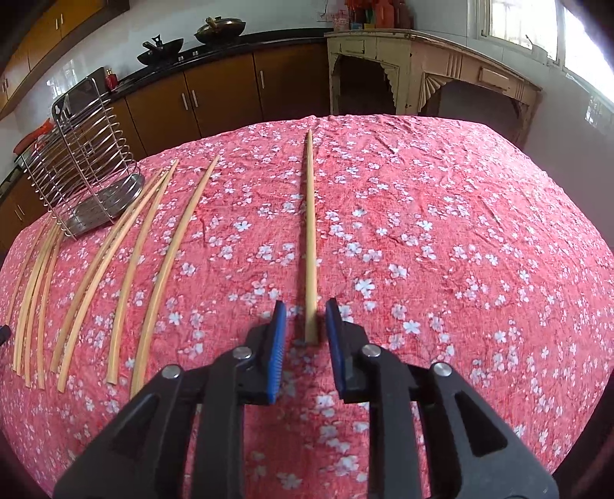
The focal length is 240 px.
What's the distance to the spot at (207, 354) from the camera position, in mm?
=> about 114 mm
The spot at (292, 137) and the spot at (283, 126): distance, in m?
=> about 0.046 m
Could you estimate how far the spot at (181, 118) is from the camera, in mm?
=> about 1036 mm
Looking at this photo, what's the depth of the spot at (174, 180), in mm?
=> about 231 mm
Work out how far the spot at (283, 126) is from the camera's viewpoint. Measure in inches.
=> about 11.9 in
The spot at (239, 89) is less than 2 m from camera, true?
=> yes
